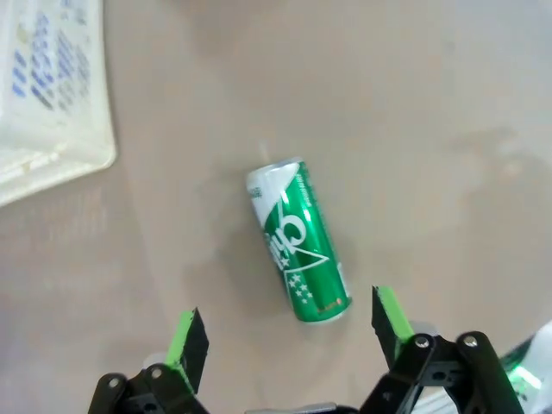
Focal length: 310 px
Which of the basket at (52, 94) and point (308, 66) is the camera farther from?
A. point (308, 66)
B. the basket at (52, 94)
A
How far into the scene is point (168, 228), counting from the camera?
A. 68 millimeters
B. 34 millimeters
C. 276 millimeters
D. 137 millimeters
C
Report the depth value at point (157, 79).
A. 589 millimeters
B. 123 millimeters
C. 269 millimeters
C
